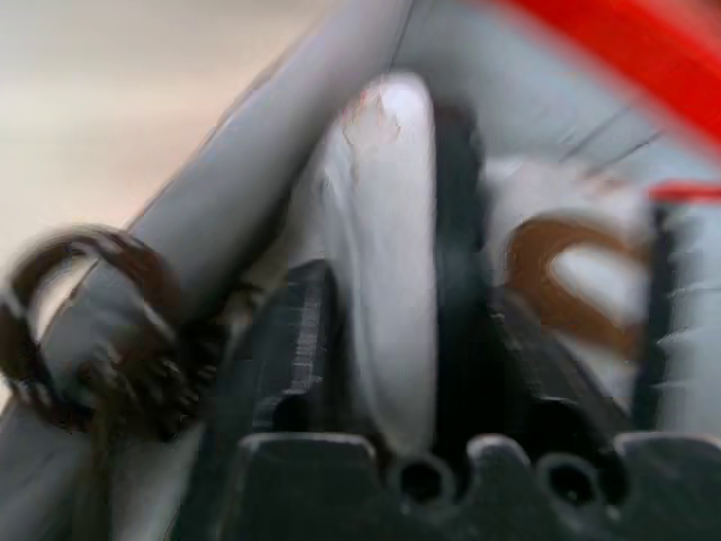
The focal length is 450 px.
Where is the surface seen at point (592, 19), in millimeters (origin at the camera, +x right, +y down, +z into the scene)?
(60, -63, 112)

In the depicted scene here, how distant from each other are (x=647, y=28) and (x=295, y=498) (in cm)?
13.1

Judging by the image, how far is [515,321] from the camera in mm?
76

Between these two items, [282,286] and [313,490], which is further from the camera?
[282,286]

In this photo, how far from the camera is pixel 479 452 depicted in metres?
0.06

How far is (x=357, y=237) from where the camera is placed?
0.09 m

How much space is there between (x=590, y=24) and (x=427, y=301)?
0.297 ft

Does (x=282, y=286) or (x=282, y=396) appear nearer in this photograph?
(x=282, y=396)

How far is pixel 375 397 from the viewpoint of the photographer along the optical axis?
73 mm

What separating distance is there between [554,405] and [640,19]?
101 mm

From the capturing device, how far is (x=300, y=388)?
0.202 ft

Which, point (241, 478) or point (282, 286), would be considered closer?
point (241, 478)

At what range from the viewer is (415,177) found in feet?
0.27

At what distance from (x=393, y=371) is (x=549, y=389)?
0.02 meters

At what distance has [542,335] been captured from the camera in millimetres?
74

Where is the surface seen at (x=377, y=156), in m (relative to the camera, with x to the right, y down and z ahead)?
(0.004, -0.022, 0.087)

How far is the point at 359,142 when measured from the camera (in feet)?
0.30

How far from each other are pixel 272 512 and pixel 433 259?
0.153 feet

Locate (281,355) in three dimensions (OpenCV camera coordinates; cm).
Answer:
(-1.1, 1.3, 6.6)

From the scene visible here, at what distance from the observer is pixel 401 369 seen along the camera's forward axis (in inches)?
2.93
